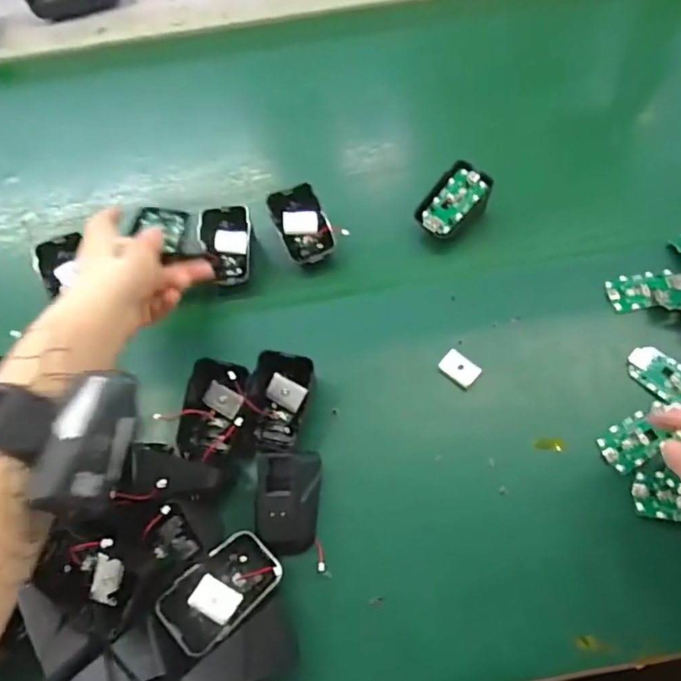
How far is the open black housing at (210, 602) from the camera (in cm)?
34.5
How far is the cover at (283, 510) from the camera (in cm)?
36.8
